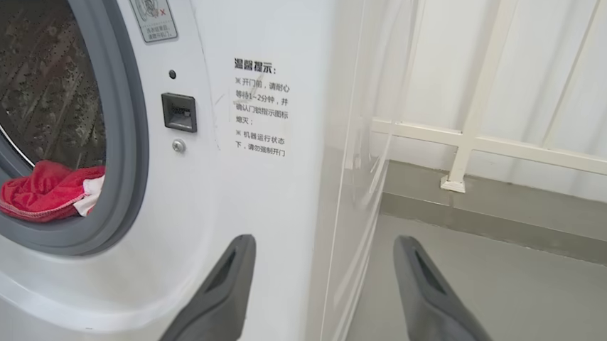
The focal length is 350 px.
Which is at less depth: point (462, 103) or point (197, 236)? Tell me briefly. Point (197, 236) is the nearer one.
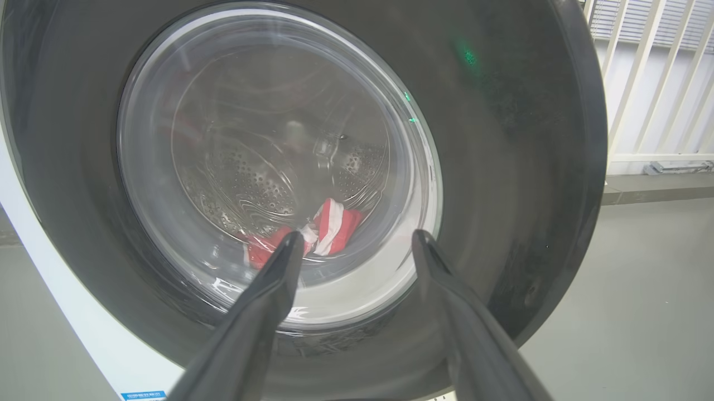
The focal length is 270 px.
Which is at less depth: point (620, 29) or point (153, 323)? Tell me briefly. Point (153, 323) is the nearer one.
